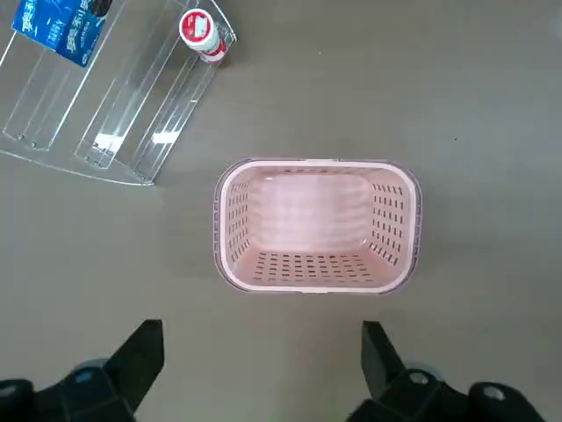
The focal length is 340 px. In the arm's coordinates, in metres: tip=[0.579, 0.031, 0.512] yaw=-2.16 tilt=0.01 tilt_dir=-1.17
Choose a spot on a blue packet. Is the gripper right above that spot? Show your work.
Blue packet: pixel (56, 26)
Spot straight below the gripper: (280, 211)
Gap right in the picture: about -0.245 m
Gap up in the picture: about 0.237 m
Picture right, in the arm's axes = (cos(yaw), sin(yaw)) = (cos(-2.16), sin(-2.16)) = (-0.556, -0.831)
Picture up, in the arm's axes = (-sin(yaw), cos(yaw)) = (0.831, -0.556)
Move = gap right * picture right + gap up * picture up = -0.245 * (-0.556, -0.831) + 0.237 * (0.831, -0.556) = (0.333, 0.072) m
New position = tip + move = (0.579, 0.031) + (0.333, 0.072) = (0.912, 0.103) m
Length of the move = sqrt(0.333^2 + 0.072^2) = 0.341 m
Lined up (within 0.02 m)? 0.341 >= 0.02, so no
